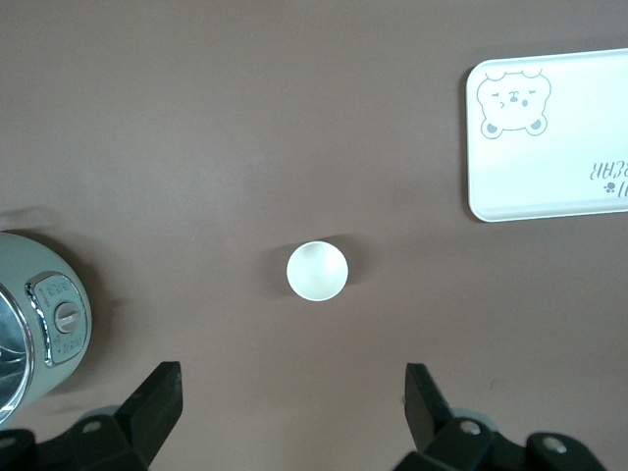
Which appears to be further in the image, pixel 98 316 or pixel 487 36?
pixel 98 316

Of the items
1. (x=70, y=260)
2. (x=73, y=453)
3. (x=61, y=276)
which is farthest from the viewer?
(x=70, y=260)

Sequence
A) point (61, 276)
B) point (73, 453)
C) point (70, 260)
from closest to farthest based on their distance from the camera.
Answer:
point (73, 453), point (61, 276), point (70, 260)

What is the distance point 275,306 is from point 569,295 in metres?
0.45

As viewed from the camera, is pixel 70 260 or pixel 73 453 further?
pixel 70 260

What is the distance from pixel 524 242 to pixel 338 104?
0.34 meters

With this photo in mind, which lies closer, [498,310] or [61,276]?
[61,276]

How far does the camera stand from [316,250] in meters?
0.52

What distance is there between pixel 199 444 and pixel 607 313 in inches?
26.36

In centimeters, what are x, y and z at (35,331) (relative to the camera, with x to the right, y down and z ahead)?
(-33.8, 11.0, 45.2)

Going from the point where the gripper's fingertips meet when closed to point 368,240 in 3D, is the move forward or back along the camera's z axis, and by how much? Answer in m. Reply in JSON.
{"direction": "forward", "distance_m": 0.395}

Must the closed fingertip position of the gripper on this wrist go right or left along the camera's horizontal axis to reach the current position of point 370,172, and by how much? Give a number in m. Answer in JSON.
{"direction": "right", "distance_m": 0.087}

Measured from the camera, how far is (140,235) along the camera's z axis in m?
0.56

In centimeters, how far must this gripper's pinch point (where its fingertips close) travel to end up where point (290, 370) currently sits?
44.9

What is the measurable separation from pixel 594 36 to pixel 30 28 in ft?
2.53

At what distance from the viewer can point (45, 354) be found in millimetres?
464

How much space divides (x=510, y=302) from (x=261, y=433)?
0.44m

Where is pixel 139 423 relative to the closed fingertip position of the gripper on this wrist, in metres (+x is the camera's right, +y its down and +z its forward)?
(-0.045, -0.005, -0.046)

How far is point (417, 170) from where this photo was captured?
21.41 inches

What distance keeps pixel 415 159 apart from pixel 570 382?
16.78 inches

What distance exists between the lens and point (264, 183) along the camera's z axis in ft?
1.80

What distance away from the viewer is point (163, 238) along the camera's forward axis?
0.56m

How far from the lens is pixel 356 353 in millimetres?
585

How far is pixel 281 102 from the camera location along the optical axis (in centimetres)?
53.2

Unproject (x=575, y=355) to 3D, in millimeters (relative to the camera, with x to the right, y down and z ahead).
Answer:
(400, 179, 583)

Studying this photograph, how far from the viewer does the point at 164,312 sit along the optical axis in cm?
57.8

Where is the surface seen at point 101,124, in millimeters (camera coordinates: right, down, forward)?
(-307, -165, 538)
